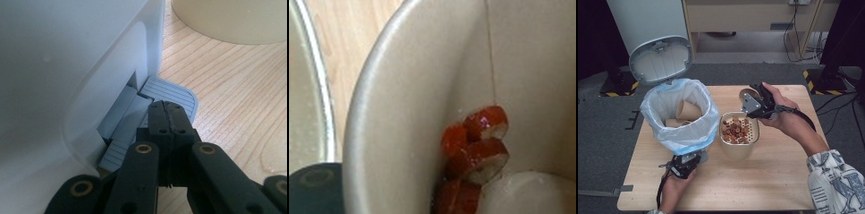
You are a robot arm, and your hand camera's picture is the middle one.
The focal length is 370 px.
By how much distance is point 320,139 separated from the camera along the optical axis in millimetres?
186

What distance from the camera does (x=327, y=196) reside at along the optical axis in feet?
0.24

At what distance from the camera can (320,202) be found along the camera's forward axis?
0.07 meters

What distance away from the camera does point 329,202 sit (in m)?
0.07

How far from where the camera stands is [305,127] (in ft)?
0.62

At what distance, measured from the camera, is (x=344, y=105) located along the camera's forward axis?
34.7 cm

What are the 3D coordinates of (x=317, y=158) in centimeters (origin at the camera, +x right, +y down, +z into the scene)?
(-5.1, 2.3, 18.4)

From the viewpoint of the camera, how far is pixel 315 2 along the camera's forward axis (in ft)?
1.12

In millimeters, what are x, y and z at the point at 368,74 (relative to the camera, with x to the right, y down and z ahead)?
(-11, -6, 68)

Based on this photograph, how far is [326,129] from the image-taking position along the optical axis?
186 mm

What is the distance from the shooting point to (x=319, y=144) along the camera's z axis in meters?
0.18
